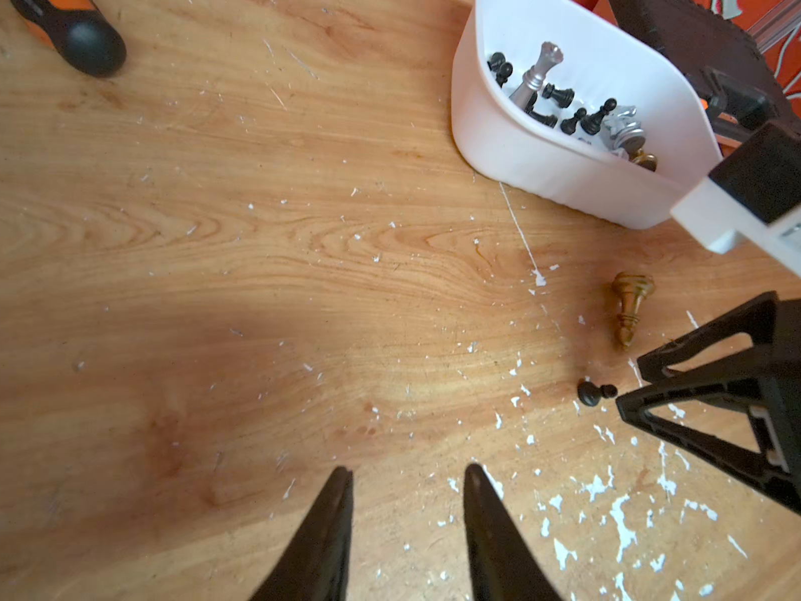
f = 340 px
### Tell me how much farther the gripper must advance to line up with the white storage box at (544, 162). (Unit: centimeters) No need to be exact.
Something like 19 cm.

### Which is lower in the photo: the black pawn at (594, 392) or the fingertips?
In the photo, the fingertips appear lower than the black pawn at (594, 392).

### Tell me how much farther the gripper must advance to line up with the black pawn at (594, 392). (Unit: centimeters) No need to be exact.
Something like 11 cm.

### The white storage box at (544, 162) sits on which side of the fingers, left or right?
I'm going with right.

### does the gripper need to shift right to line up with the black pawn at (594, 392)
yes

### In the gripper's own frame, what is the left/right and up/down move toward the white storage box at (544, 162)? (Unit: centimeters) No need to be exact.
Move the gripper 10 cm to the right and 6 cm up.

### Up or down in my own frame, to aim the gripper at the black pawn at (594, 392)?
For pointing at the black pawn at (594, 392), the required vertical shift in the gripper frame is down.

